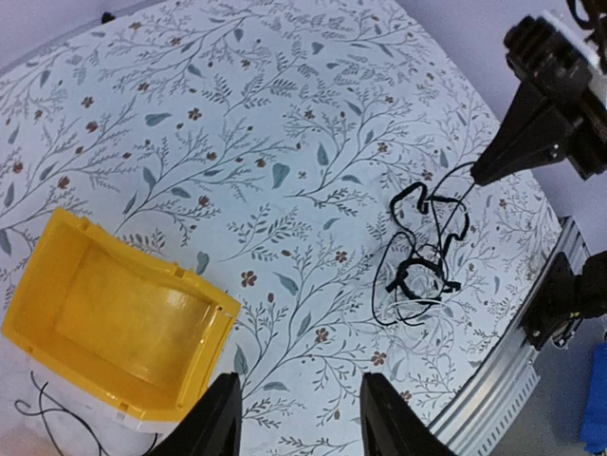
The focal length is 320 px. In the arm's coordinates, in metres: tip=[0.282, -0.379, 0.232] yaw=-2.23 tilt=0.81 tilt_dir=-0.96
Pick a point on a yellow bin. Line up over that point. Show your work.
Yellow bin: at (123, 323)
Where the gripper would land: (234, 345)
Error right in the image: about -0.111 m
Error up in the image: about 0.013 m
Image right, in the arm's axes = (cos(yaw), sin(yaw)) = (cos(-2.23), sin(-2.23)) = (-0.612, -0.790)
Image up, in the arm's axes = (-sin(yaw), cos(yaw)) = (0.790, -0.612)
Move = error right * image right + error up * image up = -0.111 * (-0.612, -0.790) + 0.013 * (0.790, -0.612) = (0.078, 0.080) m
Target = tip + move = (0.282, -0.379) + (0.078, 0.080) = (0.360, -0.299) m
Length of the move = sqrt(0.078^2 + 0.080^2) = 0.112 m
Already lined up (within 0.02 m)? 0.112 >= 0.02, so no
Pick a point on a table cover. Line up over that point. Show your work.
Table cover: at (237, 142)
Where the gripper would land: (234, 345)
Error right in the image: about -0.010 m
Error up in the image: about 0.219 m
Image right, in the arm's axes = (cos(yaw), sin(yaw)) = (cos(-2.23), sin(-2.23)) = (-0.612, -0.790)
Image up, in the arm's axes = (-sin(yaw), cos(yaw)) = (0.790, -0.612)
Move = error right * image right + error up * image up = -0.010 * (-0.612, -0.790) + 0.219 * (0.790, -0.612) = (0.179, -0.126) m
Target = tip + move = (0.282, -0.379) + (0.179, -0.126) = (0.461, -0.505) m
Length of the move = sqrt(0.179^2 + (-0.126)^2) = 0.219 m
Already lined up (within 0.02 m)? 0.219 >= 0.02, so no
